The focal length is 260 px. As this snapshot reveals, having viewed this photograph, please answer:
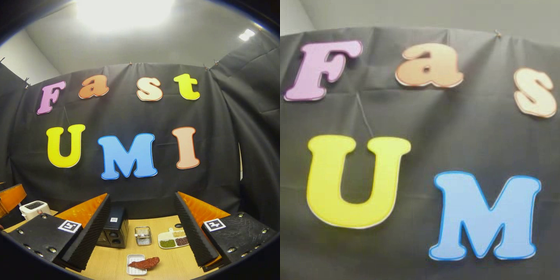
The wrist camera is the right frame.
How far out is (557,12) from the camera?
1.699 metres

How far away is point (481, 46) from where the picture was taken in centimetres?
98.6

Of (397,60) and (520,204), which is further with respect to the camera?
(397,60)

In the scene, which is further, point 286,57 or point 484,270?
point 286,57

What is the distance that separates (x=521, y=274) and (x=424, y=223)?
1.239 ft

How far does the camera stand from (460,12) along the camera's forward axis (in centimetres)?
198.4

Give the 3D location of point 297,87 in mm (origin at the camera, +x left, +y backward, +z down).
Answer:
(495, -928, -260)

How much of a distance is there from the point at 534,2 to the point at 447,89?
5.397ft

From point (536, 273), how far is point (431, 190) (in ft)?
1.584

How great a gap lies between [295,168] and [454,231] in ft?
1.918

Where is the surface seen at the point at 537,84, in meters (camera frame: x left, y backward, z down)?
(-0.463, -0.913, -0.269)

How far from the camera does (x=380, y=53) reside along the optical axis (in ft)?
3.218

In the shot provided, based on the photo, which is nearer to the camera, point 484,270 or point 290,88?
point 484,270

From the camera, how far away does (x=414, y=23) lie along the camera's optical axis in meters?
2.170

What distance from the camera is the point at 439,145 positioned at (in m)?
0.825

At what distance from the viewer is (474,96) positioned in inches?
35.17

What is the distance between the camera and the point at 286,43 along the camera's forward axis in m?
1.035

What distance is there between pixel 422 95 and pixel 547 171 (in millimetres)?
537

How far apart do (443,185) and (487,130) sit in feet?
0.858

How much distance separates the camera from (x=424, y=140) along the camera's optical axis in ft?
2.732

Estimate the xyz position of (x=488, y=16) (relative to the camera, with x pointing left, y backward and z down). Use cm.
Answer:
(-58.8, -197.1, -129.2)
